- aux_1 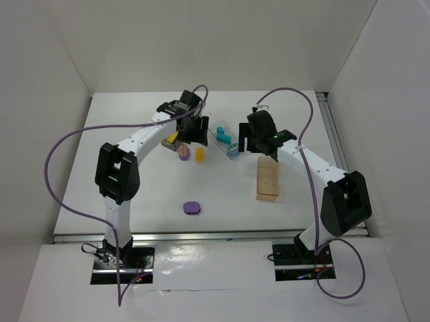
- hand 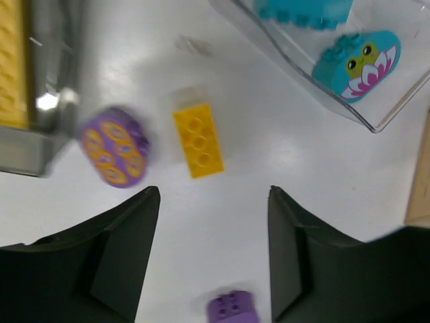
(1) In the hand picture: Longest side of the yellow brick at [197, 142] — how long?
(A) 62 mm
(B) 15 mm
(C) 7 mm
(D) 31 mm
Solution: (A) 62 mm
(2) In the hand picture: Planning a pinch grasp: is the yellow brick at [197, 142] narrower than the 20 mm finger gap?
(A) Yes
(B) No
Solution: (B) No
